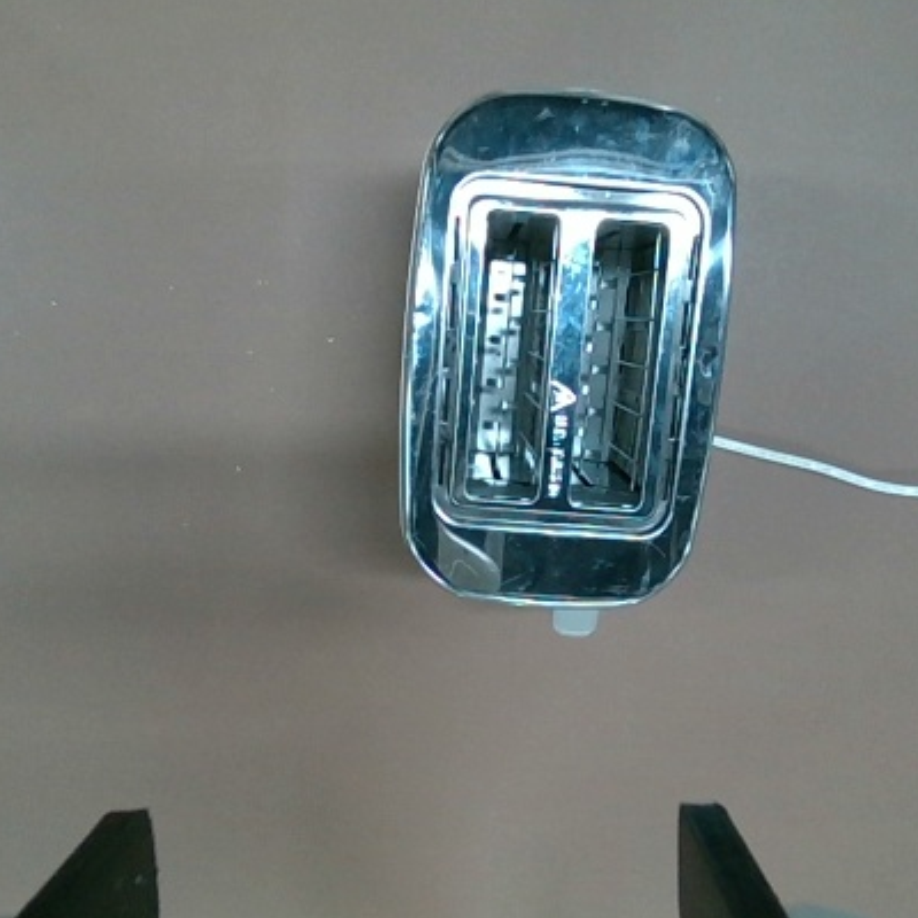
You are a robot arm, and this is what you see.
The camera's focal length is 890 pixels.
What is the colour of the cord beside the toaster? The cord is white.
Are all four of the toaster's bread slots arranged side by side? It has only two slots.
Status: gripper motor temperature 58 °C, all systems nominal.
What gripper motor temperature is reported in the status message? 58 °C
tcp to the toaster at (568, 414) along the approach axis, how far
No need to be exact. About 0.28 m.
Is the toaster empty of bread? Yes, there is no bread in the toaster.
